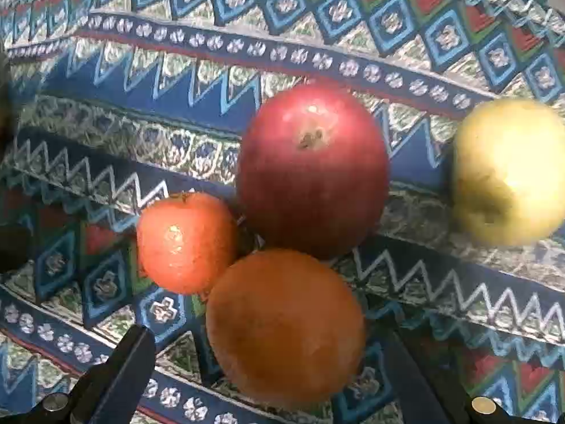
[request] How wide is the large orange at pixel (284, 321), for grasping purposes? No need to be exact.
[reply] Somewhere near 5 cm.
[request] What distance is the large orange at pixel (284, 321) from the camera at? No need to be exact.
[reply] About 11 cm from the camera.
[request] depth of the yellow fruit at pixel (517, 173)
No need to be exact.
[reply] Close to 11 cm.
